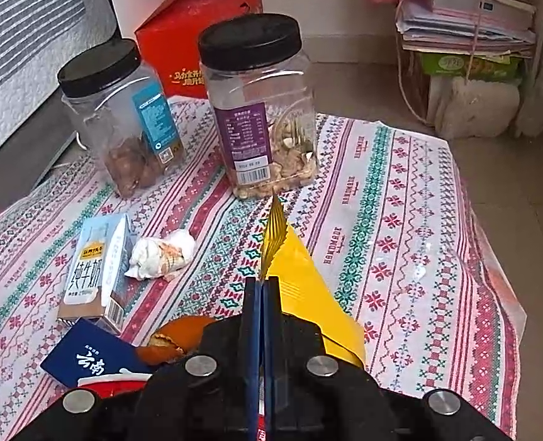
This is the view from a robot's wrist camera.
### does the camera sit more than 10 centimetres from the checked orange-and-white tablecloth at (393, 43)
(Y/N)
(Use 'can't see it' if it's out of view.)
can't see it

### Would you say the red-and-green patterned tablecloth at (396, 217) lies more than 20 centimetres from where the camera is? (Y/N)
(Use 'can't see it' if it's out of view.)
Y

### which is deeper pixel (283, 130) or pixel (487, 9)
pixel (487, 9)

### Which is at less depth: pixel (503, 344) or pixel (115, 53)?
pixel (503, 344)

